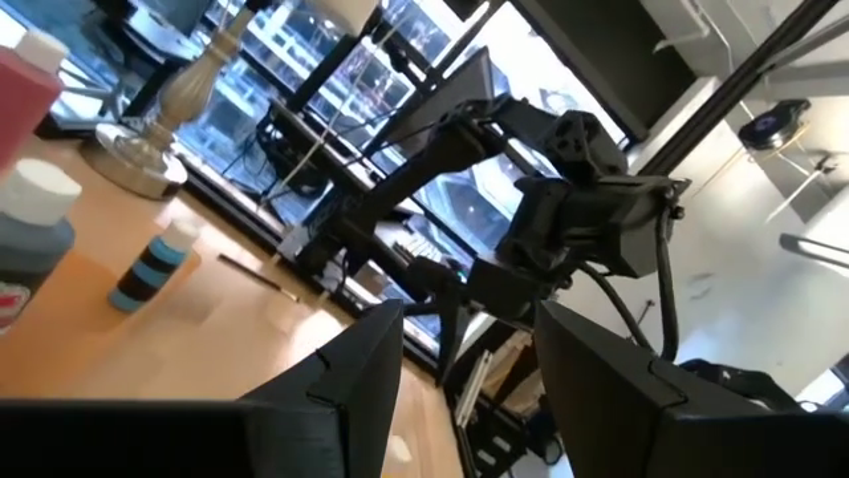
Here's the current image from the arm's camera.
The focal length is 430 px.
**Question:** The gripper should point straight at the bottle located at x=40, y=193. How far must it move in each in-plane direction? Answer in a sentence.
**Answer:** Shift it 20.0 cm to the left and 0.8 cm up.

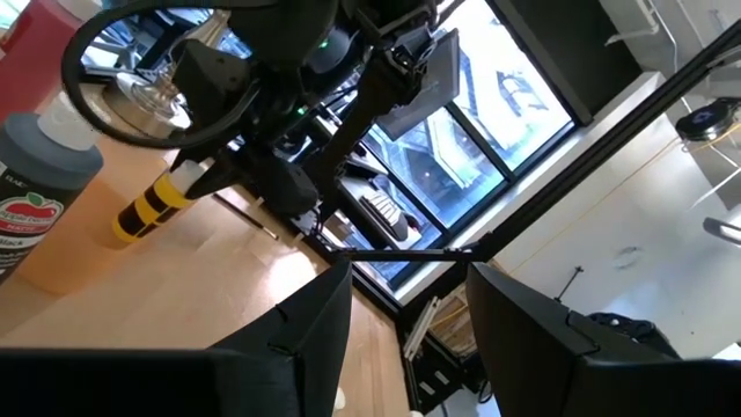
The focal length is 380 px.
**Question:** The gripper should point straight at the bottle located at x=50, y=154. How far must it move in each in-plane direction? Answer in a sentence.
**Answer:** Shift it 19.2 cm to the left and 1.5 cm up.

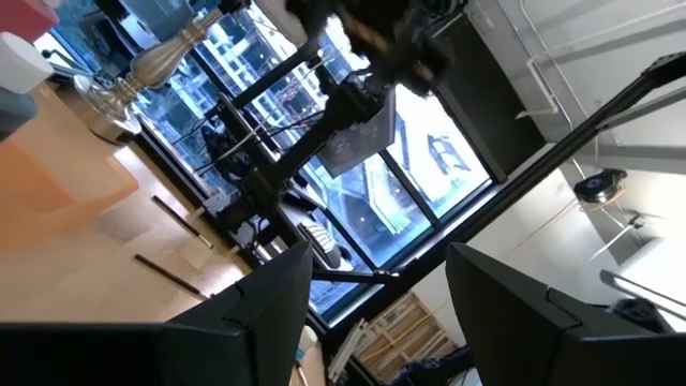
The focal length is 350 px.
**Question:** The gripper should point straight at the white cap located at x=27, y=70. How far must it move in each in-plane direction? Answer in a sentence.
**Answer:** Shift it 19.3 cm to the left and 5.6 cm up.

